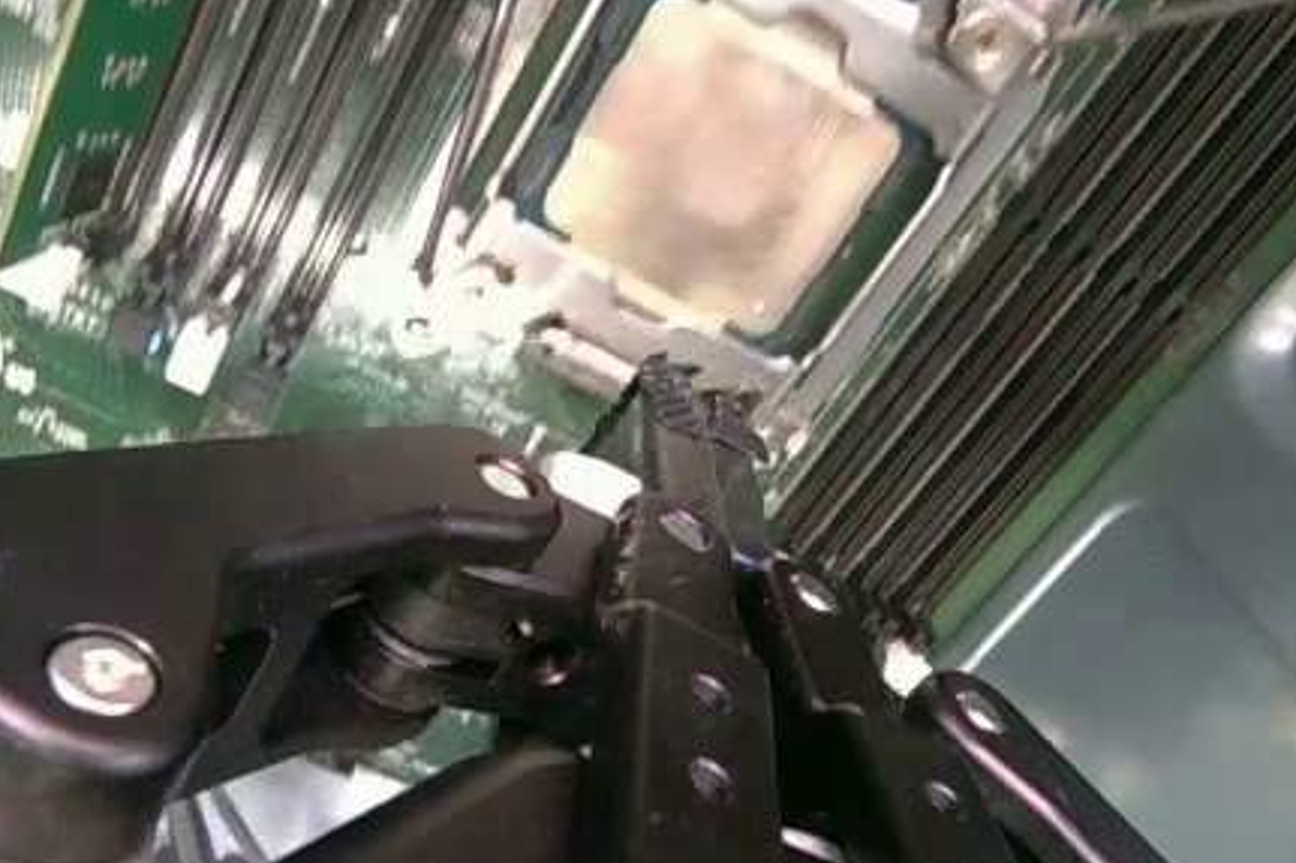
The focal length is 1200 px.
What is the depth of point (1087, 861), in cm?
10.5
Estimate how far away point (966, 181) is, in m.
0.183
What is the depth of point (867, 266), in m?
0.189
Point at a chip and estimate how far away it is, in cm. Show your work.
Pixel: (726, 163)
Edges: (638, 305), (807, 27)
Size in the image = √((807 - 638)² + (305 - 27)²) = 325 px
Physical size ≈ 4.7 cm
Distance = focal length × physical size / size in the image = 1200 × 4.7 / 325 = 17.4 cm
